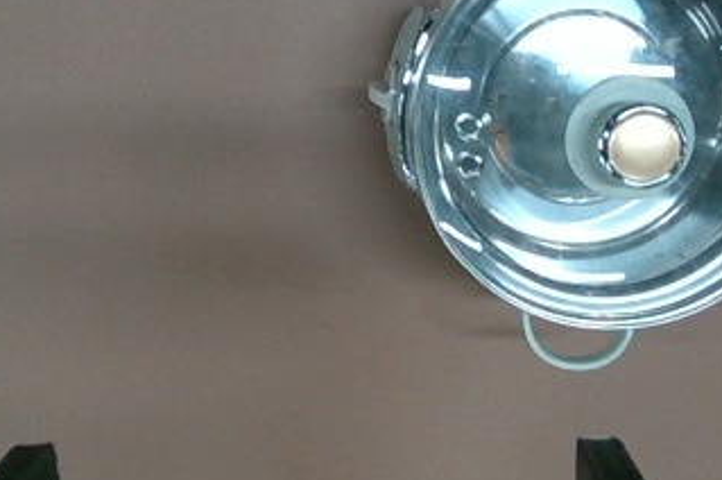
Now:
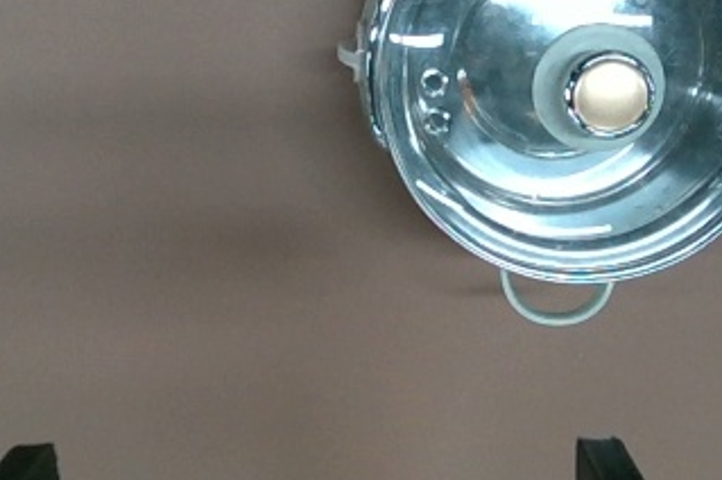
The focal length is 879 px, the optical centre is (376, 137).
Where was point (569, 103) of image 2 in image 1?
[602, 152]
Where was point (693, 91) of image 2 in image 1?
[712, 142]
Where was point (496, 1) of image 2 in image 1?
[523, 47]
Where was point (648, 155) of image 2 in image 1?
[667, 203]
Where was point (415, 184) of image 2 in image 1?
[442, 226]
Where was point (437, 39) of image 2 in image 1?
[465, 83]
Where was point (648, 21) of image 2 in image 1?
[670, 72]
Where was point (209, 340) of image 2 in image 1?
[221, 373]
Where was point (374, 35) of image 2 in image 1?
[408, 77]
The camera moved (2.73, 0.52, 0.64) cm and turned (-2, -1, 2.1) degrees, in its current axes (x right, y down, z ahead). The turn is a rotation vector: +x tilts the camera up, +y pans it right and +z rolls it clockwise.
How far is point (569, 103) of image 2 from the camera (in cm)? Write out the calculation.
In image 1: (602, 152)
Lens distortion: small
Without the rotation = (602, 152) rotated by (2, 1, -2.1) degrees = (618, 113)
Disparity in x = 618 − 569 = 49 px
Pixels from centre = 618 − 376 = 242 px
Depth = (focal length × move right − pixels from centre × move ahead) ÷ disparity = (879 × 2.73 − 242 × 0.64) ÷ 49 = (2399.67 − 154.88) ÷ 49 = 2244.79 ÷ 49 = 45.8 cm
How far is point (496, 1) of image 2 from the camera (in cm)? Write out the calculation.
In image 1: (523, 47)
Lens distortion: small
Without the rotation = (523, 47) rotated by (2, 1, -2.1) degrees = (535, 10)
Disparity in x = 535 − 496 = 39 px
Pixels from centre = 535 − 376 = 159 px
Depth = (focal length × move right − pixels from centre × move ahead) ÷ disparity = (879 × 2.73 − 159 × 0.64) ÷ 39 = (2399.67 − 101.76) ÷ 39 = 2297.91 ÷ 39 = 58.9 cm
